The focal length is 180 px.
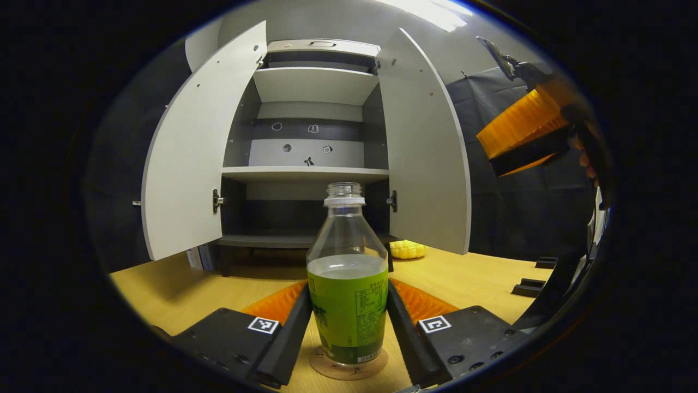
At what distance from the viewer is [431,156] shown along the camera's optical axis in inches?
12.06

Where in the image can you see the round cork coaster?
(349, 368)

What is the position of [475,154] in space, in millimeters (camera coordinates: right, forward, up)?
(805, 848, 312)

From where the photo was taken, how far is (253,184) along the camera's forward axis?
613mm

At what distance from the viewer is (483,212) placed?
31.74 inches

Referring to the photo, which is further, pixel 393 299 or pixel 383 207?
pixel 383 207

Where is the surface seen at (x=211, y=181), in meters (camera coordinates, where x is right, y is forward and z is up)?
(-0.318, 0.317, 0.045)

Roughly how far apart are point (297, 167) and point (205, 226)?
27.6 cm

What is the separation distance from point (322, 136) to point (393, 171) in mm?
402

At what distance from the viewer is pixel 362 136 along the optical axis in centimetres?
74.3

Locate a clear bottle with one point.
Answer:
(348, 284)

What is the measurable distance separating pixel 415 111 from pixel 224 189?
0.542m

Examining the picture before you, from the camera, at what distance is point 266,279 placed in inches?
16.66

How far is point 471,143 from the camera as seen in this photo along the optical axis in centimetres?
86.8

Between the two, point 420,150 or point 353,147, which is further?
point 353,147

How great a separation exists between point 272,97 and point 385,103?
0.516m

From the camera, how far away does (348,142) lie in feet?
2.389

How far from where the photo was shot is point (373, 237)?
0.119m

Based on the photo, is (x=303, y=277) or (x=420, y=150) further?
(x=303, y=277)
